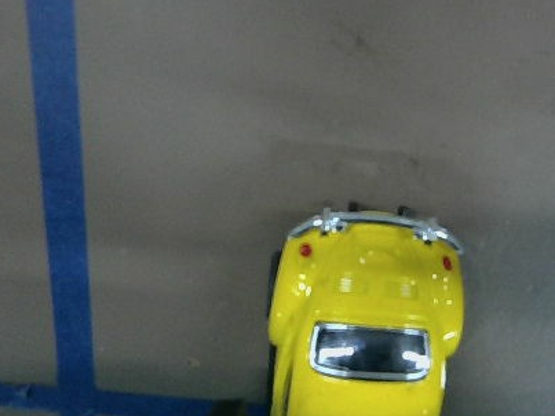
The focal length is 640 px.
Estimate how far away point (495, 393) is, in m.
0.191
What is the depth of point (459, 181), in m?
0.160
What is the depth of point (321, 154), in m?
0.156
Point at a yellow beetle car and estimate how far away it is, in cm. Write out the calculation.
Location: (368, 296)
Endpoints: (275, 358), (445, 370)
Span in pixels = sqrt((445 - 275)**2 + (370 - 358)**2) = 170 px
Real span ~ 3.9 cm
Depth = focal length * real span / span in pixels = 640 * 3.9 / 170 = 14.7 cm
